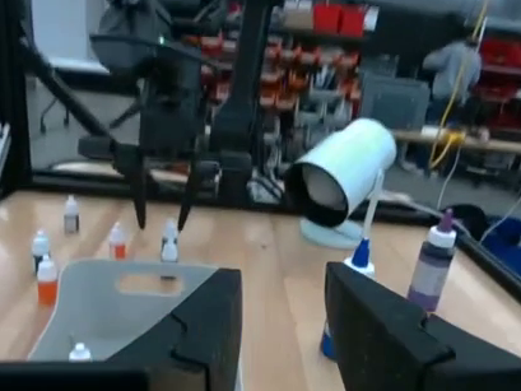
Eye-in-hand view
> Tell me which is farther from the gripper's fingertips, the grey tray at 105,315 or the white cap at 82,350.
the grey tray
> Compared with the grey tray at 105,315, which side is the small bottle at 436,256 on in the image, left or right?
right
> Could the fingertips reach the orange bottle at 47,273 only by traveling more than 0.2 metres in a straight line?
yep
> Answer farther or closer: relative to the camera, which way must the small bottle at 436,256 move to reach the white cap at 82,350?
closer
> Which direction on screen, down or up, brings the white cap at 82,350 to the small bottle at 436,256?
up
